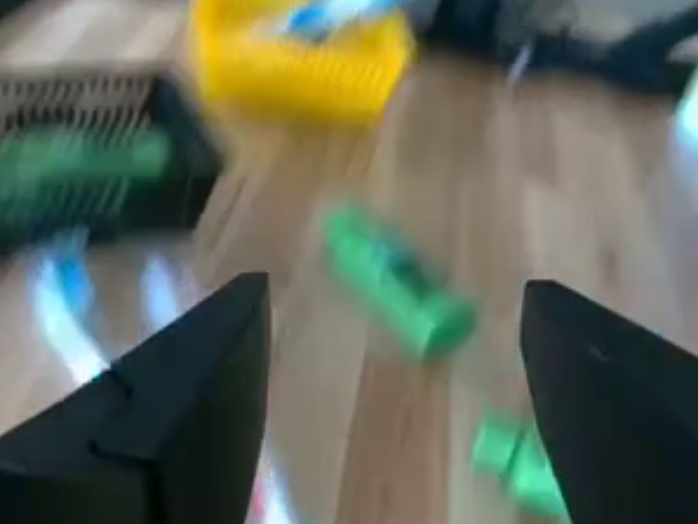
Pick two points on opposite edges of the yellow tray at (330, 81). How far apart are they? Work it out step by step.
Real size ≈ 14.6 cm
Opposite edges: (194, 33), (408, 64)
Apparent size = √((408 − 194)² + (64 − 33)²) = 216 px
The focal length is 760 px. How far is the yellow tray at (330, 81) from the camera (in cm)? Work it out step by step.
Distance = focal length × real size ÷ apparent size = 760 × 14.6 ÷ 216 = 51.4 cm
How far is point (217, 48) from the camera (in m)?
0.51
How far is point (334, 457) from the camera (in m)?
0.32
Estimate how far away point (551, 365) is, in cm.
9.4
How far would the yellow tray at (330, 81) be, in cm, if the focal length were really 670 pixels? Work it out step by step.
Distance = focal length × real size ÷ apparent size = 670 × 14.6 ÷ 216 = 45.3 cm
